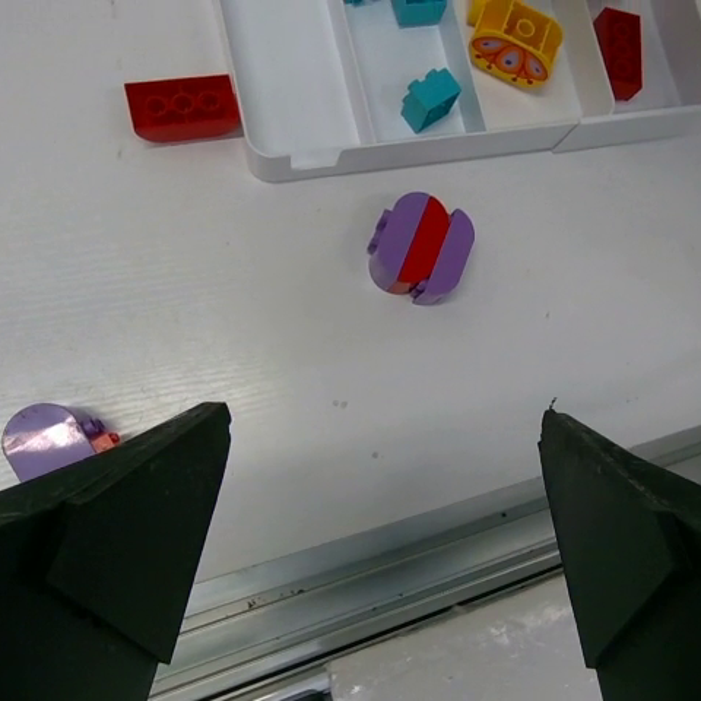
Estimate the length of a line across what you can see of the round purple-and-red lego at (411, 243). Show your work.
Real span ≈ 6.1 cm
Opposite edges: (376, 228), (463, 266)
Apparent span = sqrt((463 - 376)^2 + (266 - 228)^2) = 95 px
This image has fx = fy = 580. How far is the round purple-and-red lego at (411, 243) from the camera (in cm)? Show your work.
Distance from the camera = focal length * real span / apparent span = 580 * 6.1 / 95 = 37.2 cm
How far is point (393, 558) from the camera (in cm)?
37.9
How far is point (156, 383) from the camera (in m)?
0.348
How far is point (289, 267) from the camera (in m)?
0.377
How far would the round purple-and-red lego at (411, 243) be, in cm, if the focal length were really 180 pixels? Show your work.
Distance from the camera = focal length * real span / apparent span = 180 * 6.1 / 95 = 11.6 cm
